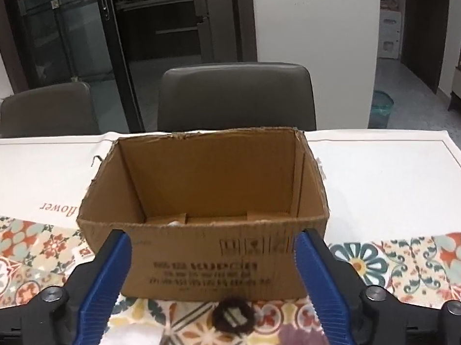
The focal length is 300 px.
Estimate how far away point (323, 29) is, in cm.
123.0
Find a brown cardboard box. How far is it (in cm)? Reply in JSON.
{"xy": [212, 210], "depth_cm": 43.5}
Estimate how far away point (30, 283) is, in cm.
36.7
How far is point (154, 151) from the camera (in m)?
0.379
